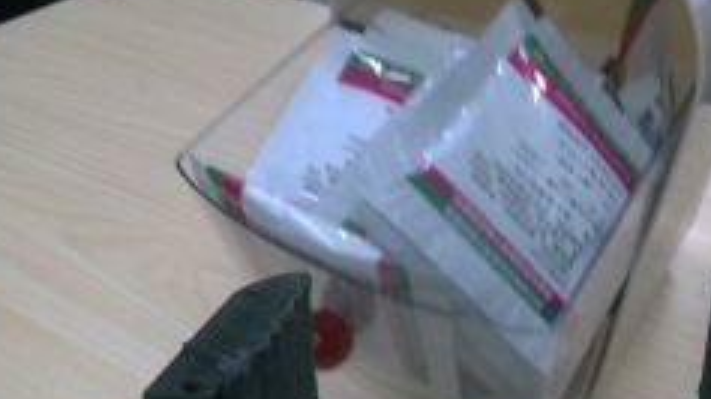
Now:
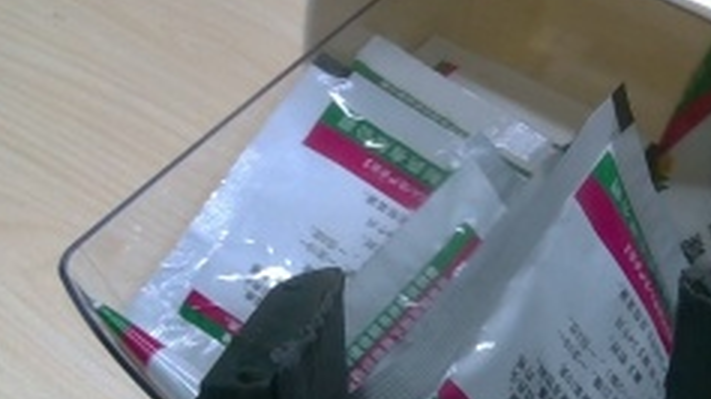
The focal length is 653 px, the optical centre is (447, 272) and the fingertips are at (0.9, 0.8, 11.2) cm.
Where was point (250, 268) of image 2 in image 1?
[306, 168]
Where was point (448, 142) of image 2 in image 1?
[442, 61]
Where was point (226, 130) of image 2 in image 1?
[277, 80]
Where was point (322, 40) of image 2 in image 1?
[343, 10]
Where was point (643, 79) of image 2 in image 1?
[602, 22]
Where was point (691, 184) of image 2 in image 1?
[640, 77]
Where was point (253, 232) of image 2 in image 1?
[305, 145]
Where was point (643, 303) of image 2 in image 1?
[590, 132]
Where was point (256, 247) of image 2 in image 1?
[309, 154]
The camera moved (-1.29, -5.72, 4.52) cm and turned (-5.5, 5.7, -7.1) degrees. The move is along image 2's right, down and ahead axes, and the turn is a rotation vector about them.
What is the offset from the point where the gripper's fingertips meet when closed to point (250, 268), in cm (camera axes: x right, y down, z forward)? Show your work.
Same point in image 1: (306, 168)
Lens distortion: small
Without the rotation = (306, 168) rotated by (5.5, -5.7, 7.1) degrees = (251, 77)
Disparity in y = 77 - 268 = -191 px
Pixels from centre = 77 - 272 = -195 px
Depth = (focal length × move down - pixels from centre × move ahead) / disparity = (653 × (-5.72) - (-195) × 4.52) / (-191) = (-3735.16 - (-881.4)) / (-191) = -2853.76 / (-191) = 14.9 cm
Right of the camera = (x - centre x) × depth / focal length = (250 - 447) × 14.9 / 653 = -4.5 cm
Down from the camera = (y - centre y) × depth / focal length = (268 - 272) × 14.9 / 653 = -0.1 cm
Offset = (right, down, depth) - fingertips = (-4.5, -0.1, 14.9) - (0.9, 0.8, 11.2) = (-5.4, -0.9, 3.7) cm
Between the fingers? no
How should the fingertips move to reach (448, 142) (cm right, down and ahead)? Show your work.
Same point in image 1: (442, 61)
Lens distortion: small
Without the rotation = (442, 61) rotated by (5.5, -5.7, 7.1) degrees = (407, -15)
Disparity in y = -15 - 142 = -157 px
Pixels from centre = -15 - 272 = -287 px
Depth = (focal length × move down - pixels from centre × move ahead) / disparity = (653 × (-5.72) - (-287) × 4.52) / (-157) = (-3735.16 - (-1297.24)) / (-157) = -2437.92 / (-157) = 15.5 cm
Right of the camera = (x - centre x) × depth / focal length = (448 - 447) × 15.5 / 653 = 0.0 cm
Down from the camera = (y - centre y) × depth / focal length = (142 - 272) × 15.5 / 653 = -3.1 cm
Offset = (right, down, depth) - fingertips = (0.0, -3.1, 15.5) - (0.9, 0.8, 11.2) = (-0.9, -3.9, 4.3) cm
Between the fingers? no
